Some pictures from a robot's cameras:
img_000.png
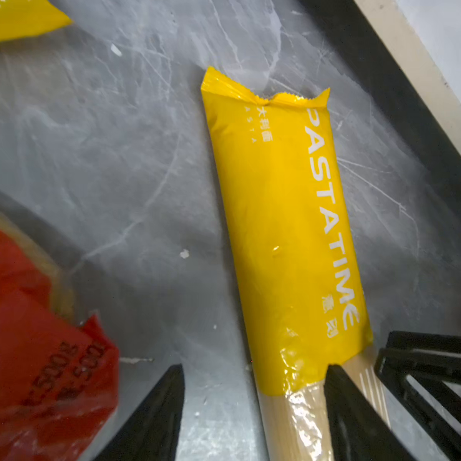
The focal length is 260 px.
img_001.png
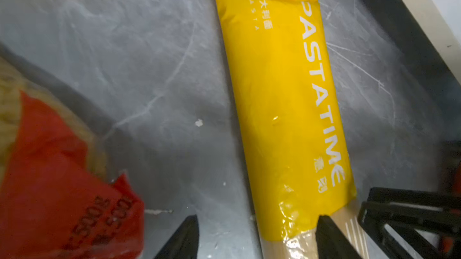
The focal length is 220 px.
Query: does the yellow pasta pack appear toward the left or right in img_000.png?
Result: right
